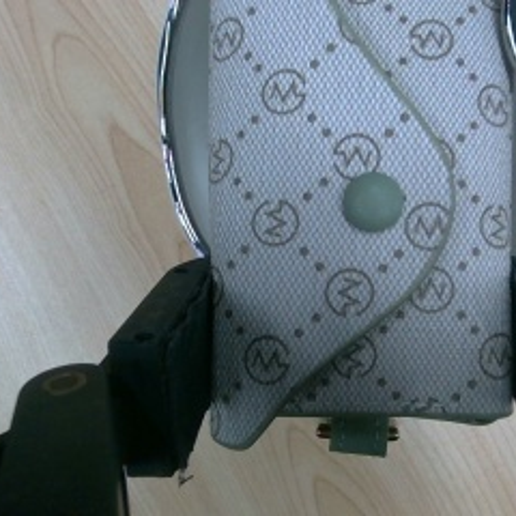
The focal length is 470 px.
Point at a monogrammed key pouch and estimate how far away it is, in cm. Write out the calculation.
Position in the image: (360, 216)
Endpoints: (211, 223), (510, 223)
Apparent span = 510 − 211 = 299 px
Real span ≈ 5.4 cm
Distance = focal length × real span ÷ apparent span = 470 × 5.4 ÷ 299 = 8.5 cm
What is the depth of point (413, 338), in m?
0.083
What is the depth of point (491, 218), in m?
0.082
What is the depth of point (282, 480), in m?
0.217
